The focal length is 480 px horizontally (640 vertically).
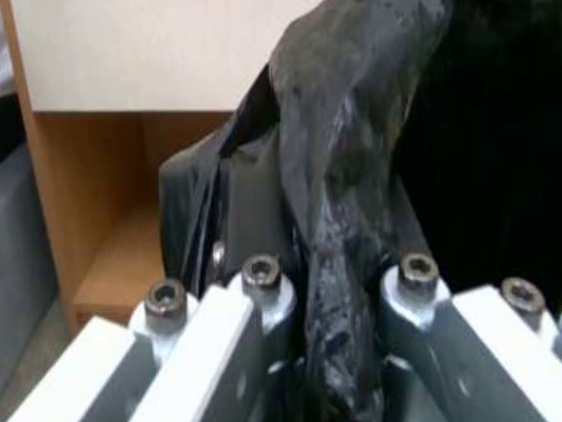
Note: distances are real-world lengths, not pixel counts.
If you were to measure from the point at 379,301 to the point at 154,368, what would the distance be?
4.4 cm

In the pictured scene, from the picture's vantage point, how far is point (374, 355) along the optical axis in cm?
9.2

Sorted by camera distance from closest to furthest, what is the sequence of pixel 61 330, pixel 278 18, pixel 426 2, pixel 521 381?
pixel 521 381 → pixel 426 2 → pixel 278 18 → pixel 61 330

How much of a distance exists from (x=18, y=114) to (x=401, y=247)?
0.671 metres

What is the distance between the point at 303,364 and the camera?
0.094 metres

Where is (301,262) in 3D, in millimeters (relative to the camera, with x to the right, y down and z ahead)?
(4, 8, 100)

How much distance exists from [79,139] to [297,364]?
0.613 metres

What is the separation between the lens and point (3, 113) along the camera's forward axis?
0.610 meters

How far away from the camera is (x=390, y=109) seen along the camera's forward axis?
108 millimetres

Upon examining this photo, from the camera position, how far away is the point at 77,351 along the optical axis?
3.12 inches

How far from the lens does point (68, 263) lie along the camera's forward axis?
2.045 ft

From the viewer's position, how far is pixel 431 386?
0.090 metres

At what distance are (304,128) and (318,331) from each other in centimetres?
3.6

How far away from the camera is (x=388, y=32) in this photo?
111mm

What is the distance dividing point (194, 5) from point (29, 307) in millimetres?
408

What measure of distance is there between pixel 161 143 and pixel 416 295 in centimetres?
82.1

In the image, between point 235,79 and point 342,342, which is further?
point 235,79

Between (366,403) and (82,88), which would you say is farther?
(82,88)

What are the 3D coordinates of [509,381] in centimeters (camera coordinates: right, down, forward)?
(3.2, 1.8, 7.0)

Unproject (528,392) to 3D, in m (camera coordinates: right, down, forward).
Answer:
(0.034, 0.018, 0.068)

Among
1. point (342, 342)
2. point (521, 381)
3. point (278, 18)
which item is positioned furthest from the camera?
point (278, 18)

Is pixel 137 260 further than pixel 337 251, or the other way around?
pixel 137 260

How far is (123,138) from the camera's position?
77.2 centimetres
